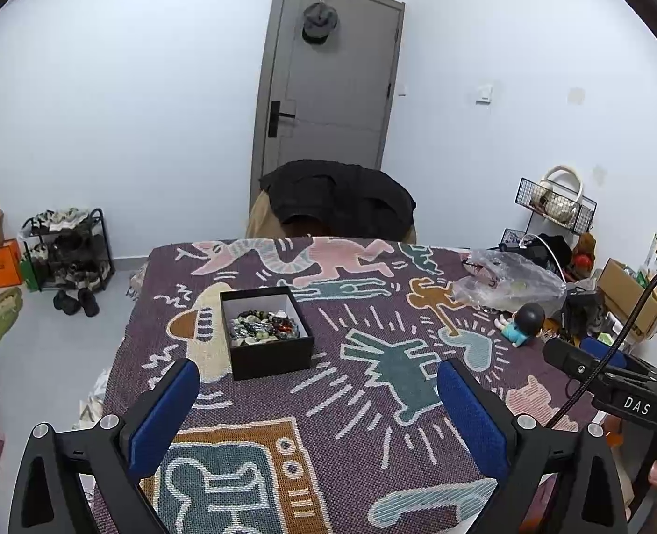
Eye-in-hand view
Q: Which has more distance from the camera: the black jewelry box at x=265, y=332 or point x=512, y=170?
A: point x=512, y=170
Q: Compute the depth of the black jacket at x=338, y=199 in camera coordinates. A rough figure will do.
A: around 843 mm
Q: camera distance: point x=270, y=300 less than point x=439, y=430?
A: no
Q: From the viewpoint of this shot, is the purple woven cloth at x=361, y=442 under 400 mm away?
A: yes
